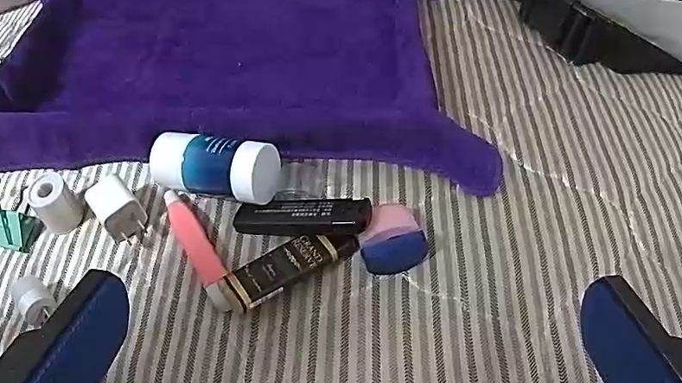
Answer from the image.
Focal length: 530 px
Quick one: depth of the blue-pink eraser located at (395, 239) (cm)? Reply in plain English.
The blue-pink eraser located at (395, 239) sits about 27.6 centimetres away.
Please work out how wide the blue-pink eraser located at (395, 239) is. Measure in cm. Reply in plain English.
Just about 3.6 centimetres.
